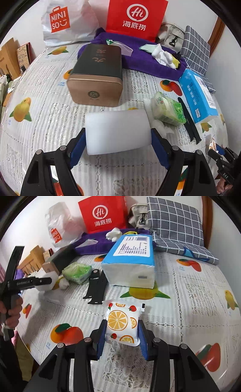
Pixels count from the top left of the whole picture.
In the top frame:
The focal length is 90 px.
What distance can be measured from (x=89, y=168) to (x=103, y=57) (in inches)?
6.84

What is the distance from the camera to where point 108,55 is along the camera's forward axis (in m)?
0.145

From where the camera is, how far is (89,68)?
0.121 metres

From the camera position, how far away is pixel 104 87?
0.404ft

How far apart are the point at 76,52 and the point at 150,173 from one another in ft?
1.197

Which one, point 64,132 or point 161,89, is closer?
point 64,132

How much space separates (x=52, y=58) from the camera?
0.216 metres

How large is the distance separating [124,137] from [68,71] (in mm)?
204

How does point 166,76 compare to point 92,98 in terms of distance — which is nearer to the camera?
point 92,98

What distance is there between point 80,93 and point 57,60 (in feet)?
0.634

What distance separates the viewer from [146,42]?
1.062ft

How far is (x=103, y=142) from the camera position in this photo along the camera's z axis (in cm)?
9.6

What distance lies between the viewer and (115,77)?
11.9cm

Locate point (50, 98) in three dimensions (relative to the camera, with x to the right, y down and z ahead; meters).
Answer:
(-0.139, -0.012, 0.151)

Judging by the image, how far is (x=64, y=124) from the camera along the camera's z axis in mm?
133

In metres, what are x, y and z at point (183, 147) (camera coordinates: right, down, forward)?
(0.136, 0.089, 0.143)

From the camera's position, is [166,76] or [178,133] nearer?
[178,133]
